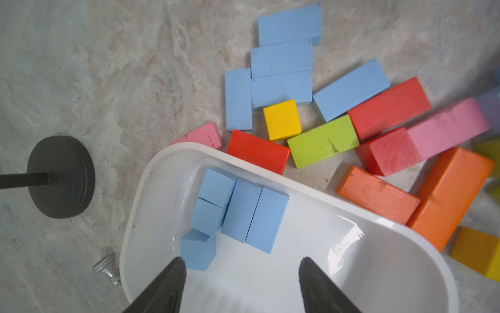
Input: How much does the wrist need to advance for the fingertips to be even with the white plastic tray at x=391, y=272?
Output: 3.5 centimetres
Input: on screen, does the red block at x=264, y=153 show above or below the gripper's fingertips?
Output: Above
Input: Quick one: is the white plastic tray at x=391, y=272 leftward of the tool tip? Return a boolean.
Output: False
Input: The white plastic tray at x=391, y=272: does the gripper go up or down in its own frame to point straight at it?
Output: Down
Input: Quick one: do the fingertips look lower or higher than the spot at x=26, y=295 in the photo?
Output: Higher
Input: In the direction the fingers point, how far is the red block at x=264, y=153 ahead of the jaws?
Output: 8.9 centimetres
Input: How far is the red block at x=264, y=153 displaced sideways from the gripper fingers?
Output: Right by 2.1 centimetres
